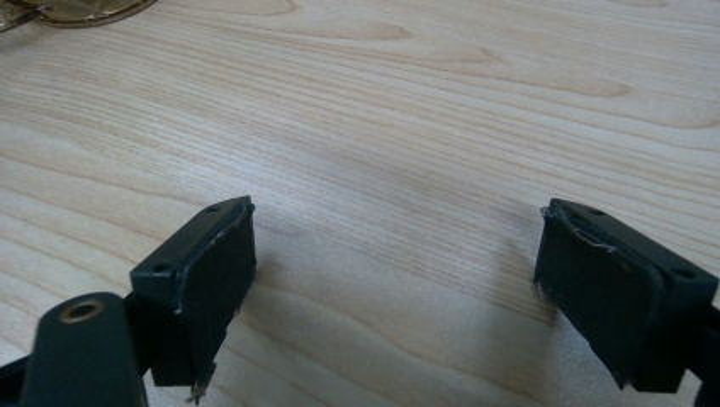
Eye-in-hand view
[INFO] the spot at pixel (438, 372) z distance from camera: 9.1 centimeters
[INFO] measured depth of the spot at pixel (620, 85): 13.4 centimeters
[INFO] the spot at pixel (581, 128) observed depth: 12.5 centimeters
